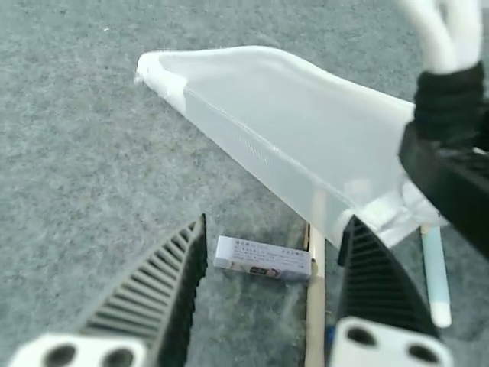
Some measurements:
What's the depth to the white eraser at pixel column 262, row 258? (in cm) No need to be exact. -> 20
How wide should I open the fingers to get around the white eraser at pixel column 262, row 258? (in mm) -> 19
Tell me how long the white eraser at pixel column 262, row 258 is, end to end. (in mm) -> 58
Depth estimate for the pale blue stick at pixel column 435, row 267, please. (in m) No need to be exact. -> 0.22
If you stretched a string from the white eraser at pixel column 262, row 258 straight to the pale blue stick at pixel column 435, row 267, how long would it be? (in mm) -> 113
